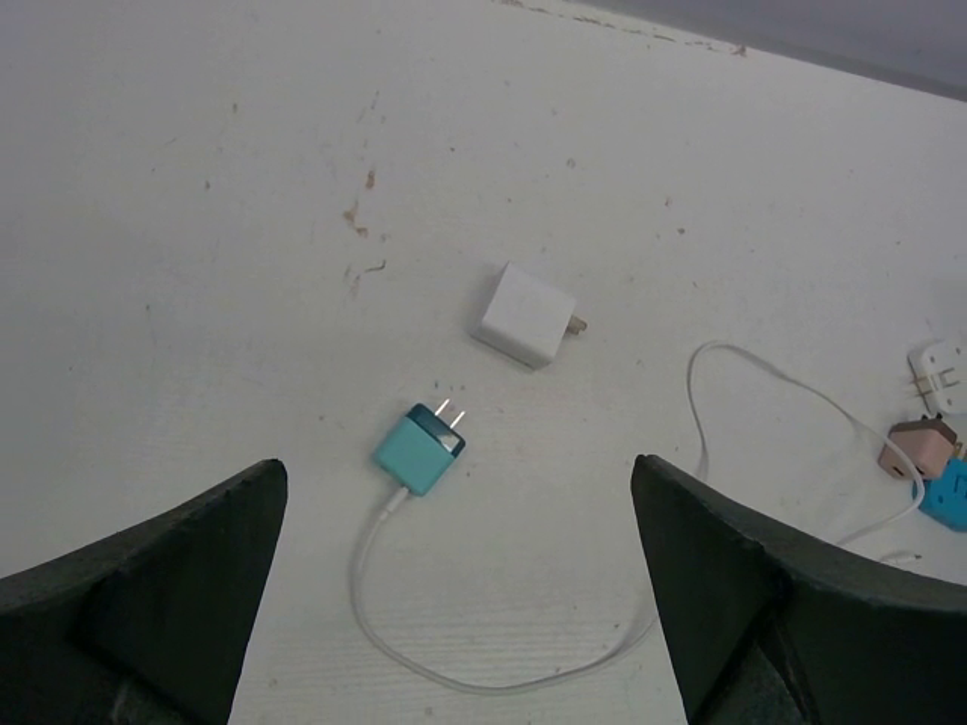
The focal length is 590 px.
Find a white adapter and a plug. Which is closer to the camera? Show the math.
White adapter: at (529, 316), depth ≈ 40.0 cm
Plug: at (417, 452), depth ≈ 35.7 cm
Depths: 35.7 < 40.0
Closer to the camera: plug
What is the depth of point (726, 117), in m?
0.532
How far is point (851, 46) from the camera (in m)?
0.602
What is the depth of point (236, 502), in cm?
11.7
